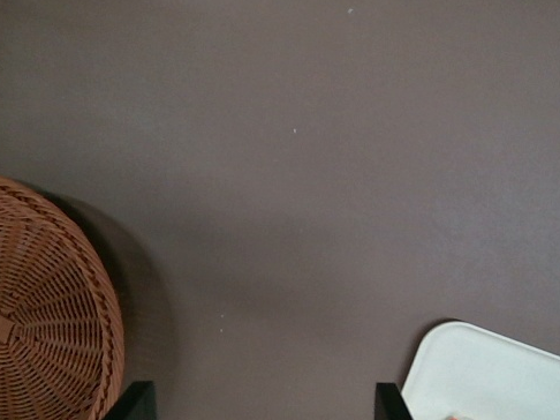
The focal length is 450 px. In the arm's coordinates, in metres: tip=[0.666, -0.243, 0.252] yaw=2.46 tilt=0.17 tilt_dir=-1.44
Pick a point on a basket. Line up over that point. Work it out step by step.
Basket: pixel (28, 334)
Going straight down, the gripper lands at: (320, 293)
Gap right in the image: about -0.279 m
Gap up in the image: about -0.037 m
Image right, in the arm's axes = (cos(yaw), sin(yaw)) = (cos(2.46), sin(2.46)) = (-0.777, 0.630)
Image up, in the arm's axes = (-sin(yaw), cos(yaw)) = (-0.630, -0.777)
Move = gap right * image right + gap up * image up = -0.279 * (-0.777, 0.630) + (-0.037) * (-0.630, -0.777) = (0.240, -0.147) m
Goal = tip + move = (0.666, -0.243) + (0.240, -0.147) = (0.906, -0.390) m
Length of the move = sqrt(0.240^2 + (-0.147)^2) = 0.281 m
Lined up before the move (within 0.02 m)? 0.281 >= 0.02, so no
